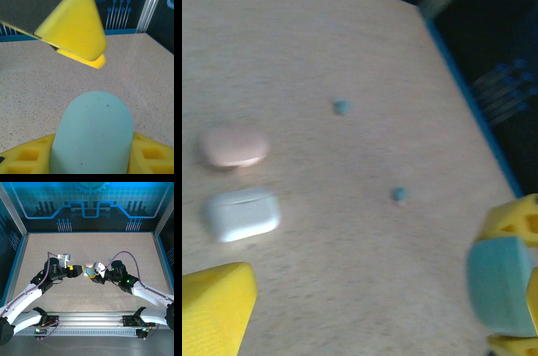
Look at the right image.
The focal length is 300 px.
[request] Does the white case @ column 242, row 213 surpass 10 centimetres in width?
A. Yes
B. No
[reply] B
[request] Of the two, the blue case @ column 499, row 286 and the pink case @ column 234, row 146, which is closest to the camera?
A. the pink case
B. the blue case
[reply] B
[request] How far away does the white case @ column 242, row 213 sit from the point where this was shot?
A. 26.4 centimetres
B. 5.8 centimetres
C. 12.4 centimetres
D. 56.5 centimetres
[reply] A
